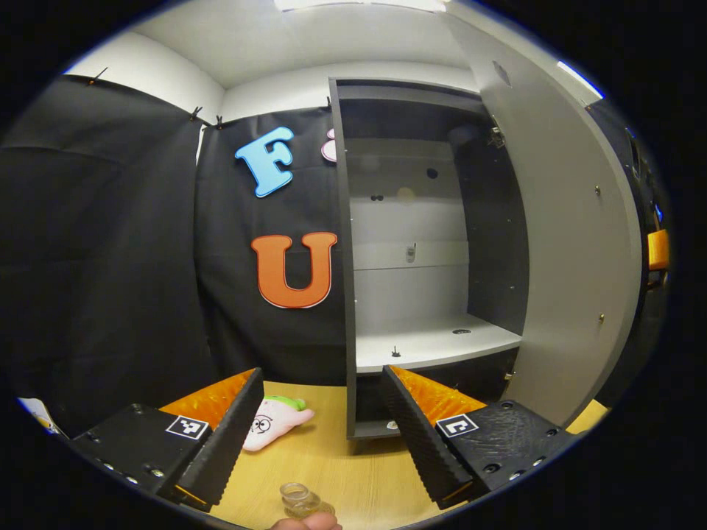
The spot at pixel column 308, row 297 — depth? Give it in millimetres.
799 millimetres
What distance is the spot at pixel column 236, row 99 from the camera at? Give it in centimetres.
92.9 centimetres
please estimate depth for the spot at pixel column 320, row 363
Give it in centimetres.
78.7 centimetres
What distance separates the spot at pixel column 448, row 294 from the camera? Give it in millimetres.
607 millimetres
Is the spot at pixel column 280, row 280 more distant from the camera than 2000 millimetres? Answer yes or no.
no
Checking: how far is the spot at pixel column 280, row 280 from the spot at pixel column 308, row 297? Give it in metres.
0.122 metres
